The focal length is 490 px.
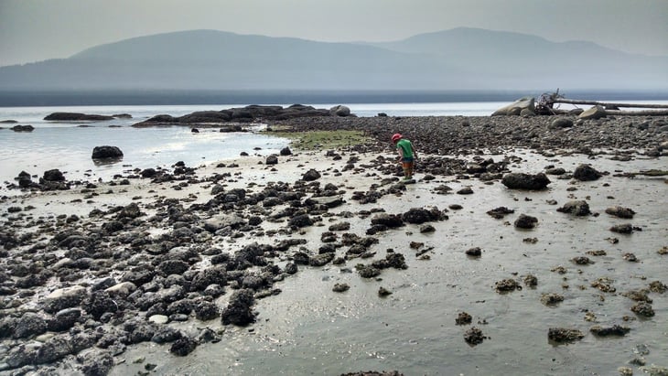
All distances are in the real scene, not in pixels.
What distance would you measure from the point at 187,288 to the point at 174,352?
2383 millimetres

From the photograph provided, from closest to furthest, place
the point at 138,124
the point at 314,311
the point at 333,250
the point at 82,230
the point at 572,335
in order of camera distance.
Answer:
1. the point at 572,335
2. the point at 314,311
3. the point at 333,250
4. the point at 82,230
5. the point at 138,124

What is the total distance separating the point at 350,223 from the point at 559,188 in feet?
28.1

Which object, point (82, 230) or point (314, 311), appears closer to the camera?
point (314, 311)

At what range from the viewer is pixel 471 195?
17.6 m

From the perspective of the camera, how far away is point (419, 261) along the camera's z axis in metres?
11.2

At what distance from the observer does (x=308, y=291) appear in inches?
385

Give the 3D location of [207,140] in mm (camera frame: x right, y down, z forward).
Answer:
(-12859, -4828, 49656)

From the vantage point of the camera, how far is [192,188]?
2155 centimetres

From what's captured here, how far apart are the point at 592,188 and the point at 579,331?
11775 mm

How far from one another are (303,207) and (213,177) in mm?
9245

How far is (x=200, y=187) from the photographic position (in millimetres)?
21578

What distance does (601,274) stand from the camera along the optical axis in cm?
985

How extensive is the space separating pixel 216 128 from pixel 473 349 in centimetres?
6471

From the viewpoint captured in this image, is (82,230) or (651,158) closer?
(82,230)

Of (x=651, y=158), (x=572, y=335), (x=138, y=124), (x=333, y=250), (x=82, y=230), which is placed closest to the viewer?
(x=572, y=335)

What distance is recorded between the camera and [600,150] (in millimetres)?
27125

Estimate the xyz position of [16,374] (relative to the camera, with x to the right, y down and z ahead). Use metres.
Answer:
(-4.56, 2.68, 7.02)

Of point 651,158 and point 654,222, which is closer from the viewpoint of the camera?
point 654,222

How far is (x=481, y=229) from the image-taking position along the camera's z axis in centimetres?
1348

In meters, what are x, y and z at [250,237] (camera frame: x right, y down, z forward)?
(-2.29, 1.35, 13.41)

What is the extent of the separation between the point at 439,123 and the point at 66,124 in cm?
5807

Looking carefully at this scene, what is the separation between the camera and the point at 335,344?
7.67 meters
